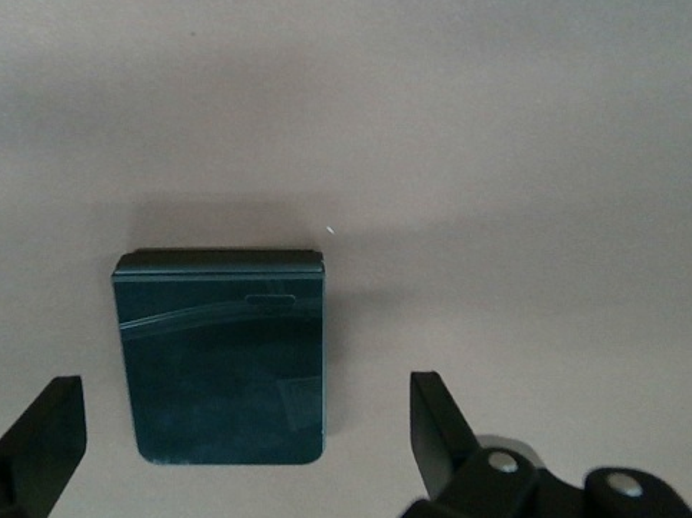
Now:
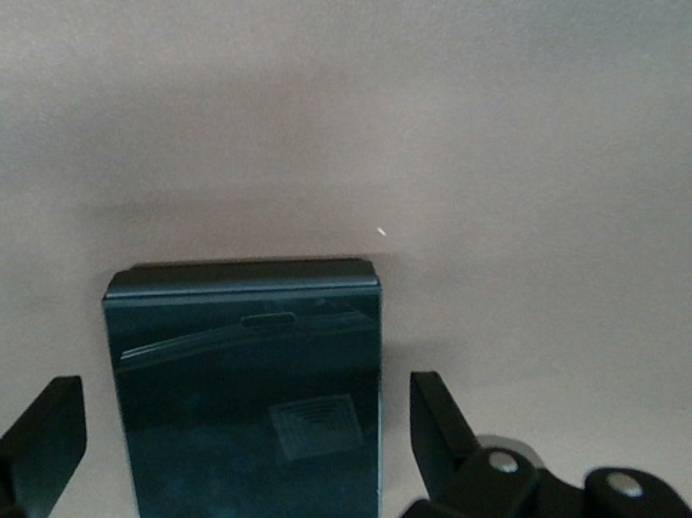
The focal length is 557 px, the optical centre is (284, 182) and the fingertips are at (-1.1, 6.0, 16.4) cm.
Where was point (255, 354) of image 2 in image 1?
[232, 325]
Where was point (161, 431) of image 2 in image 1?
[157, 386]
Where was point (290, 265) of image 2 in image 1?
[258, 253]
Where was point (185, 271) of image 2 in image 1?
[178, 255]
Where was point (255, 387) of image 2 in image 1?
[231, 350]
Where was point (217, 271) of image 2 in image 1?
[202, 256]
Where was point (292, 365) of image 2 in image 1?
[259, 333]
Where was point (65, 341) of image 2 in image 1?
[82, 307]
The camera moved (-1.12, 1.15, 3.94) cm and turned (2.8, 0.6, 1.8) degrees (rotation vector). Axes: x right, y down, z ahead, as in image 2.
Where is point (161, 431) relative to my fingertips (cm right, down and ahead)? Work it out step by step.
Same point in image 1: (157, 386)
Lens distortion: small
Corrected for the turn = (157, 386) rotated by (-2.8, -0.6, -1.8) degrees = (155, 422)
Parallax in y = 422 - 431 = -9 px, too small to triangulate
Depth by eye ≈ 15.0 cm
Right of the camera = (x - centre x) · depth / focal length = (161 - 284) · 15.0 / 557 = -3.3 cm
Down from the camera = (y - centre y) · depth / focal length = (431 - 182) · 15.0 / 557 = 6.7 cm
Offset = (right, down, depth) - fingertips = (-3.3, 6.7, 15.0) - (-1.1, 6.0, 16.4) = (-2.2, 0.7, -1.4) cm
Would the fingertips close on that exact spot? maybe
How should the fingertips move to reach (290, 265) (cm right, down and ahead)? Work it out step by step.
Same point in image 1: (258, 253)
Lens distortion: small
Corrected for the turn = (258, 253) rotated by (-2.8, -0.6, -1.8) degrees = (255, 282)
Parallax in x = 255 - 290 = -35 px
Pixels from centre = 255 - 284 = -29 px
Depth = (focal length · move right - pixels from centre · move ahead) / parallax = (557 · (-1.12) - (-29) · 3.94) / (-35) = (-623.84 - (-114.26)) / (-35) = -509.58 / (-35) = 14.6 cm
Right of the camera = (x - centre x) · depth / focal length = (290 - 284) · 14.6 / 557 = 0.2 cm
Down from the camera = (y - centre y) · depth / focal length = (265 - 182) · 14.6 / 557 = 2.2 cm
Offset = (right, down, depth) - fingertips = (0.2, 2.2, 14.6) - (-1.1, 6.0, 16.4) = (1.3, -3.8, -1.8) cm
Would the fingertips close on that exact spot? no
